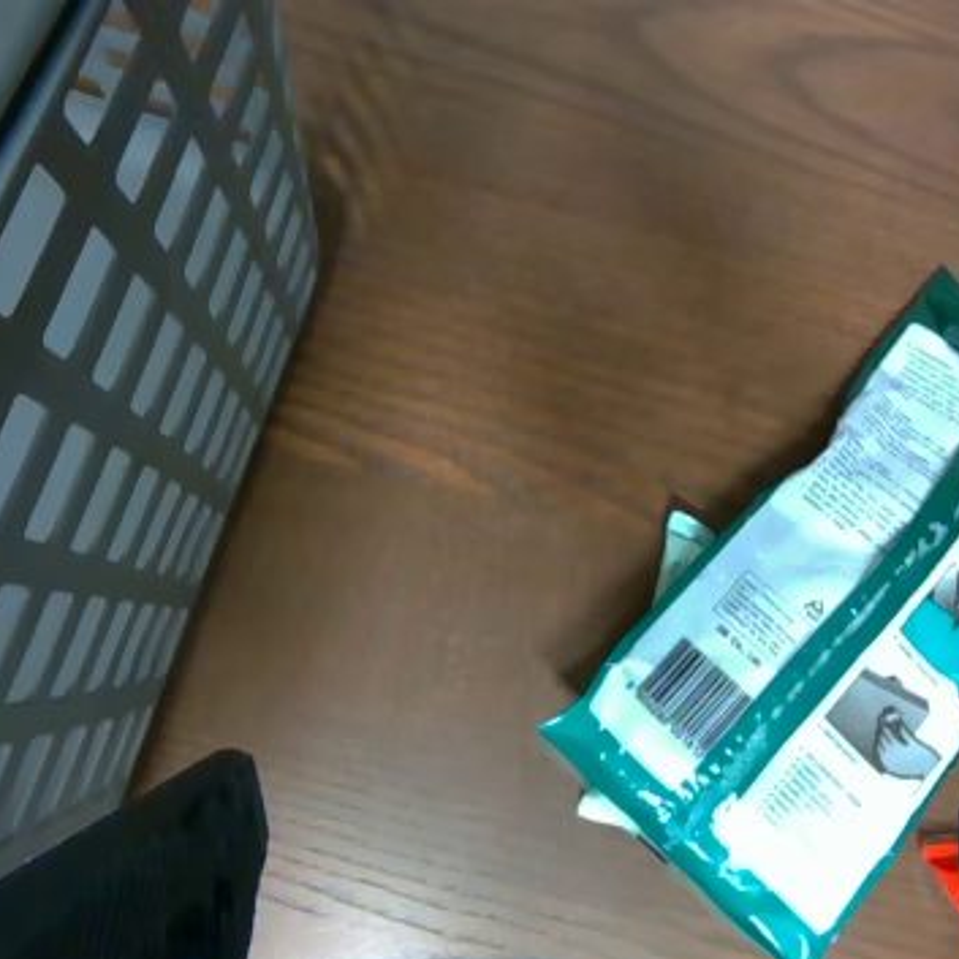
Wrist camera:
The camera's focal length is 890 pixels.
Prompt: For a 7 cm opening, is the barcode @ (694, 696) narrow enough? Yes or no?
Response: yes

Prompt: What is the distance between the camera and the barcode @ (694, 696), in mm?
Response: 338 mm

